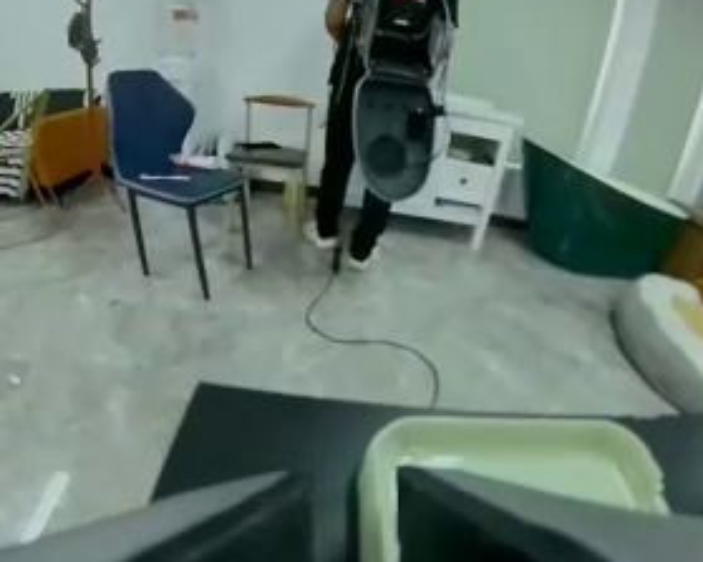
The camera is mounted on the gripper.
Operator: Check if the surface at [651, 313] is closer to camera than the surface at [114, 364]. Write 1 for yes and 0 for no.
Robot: 0
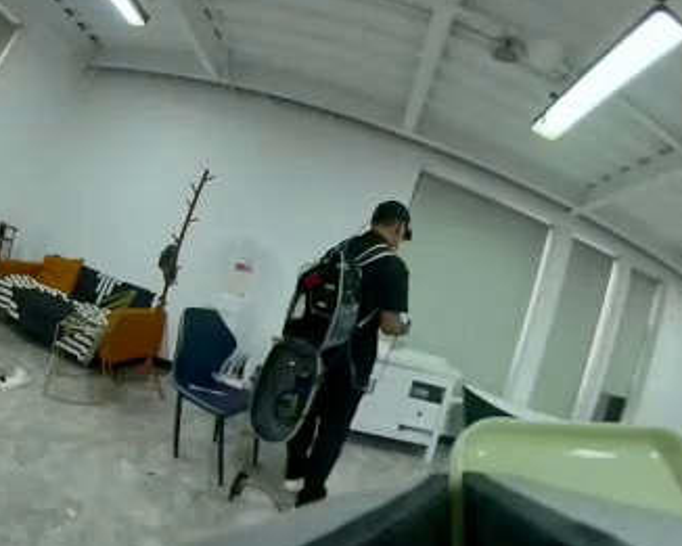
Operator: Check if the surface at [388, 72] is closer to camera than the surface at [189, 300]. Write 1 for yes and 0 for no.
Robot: 1
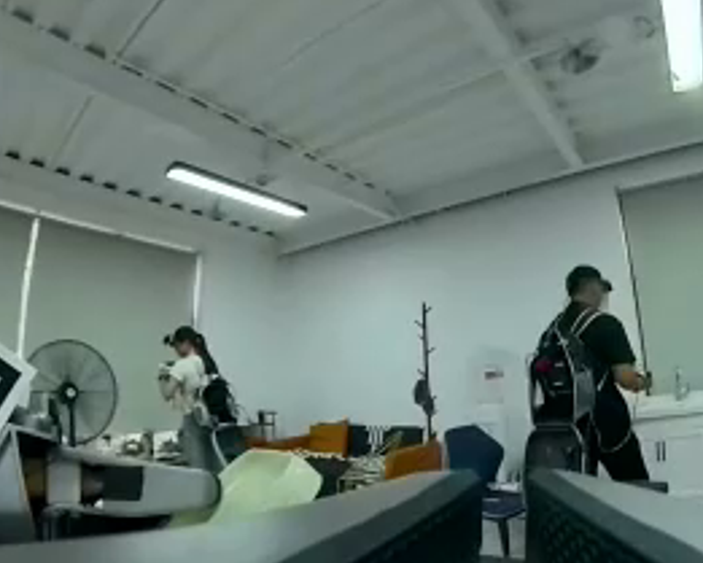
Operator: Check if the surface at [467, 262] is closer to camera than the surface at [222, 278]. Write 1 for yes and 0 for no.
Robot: 1
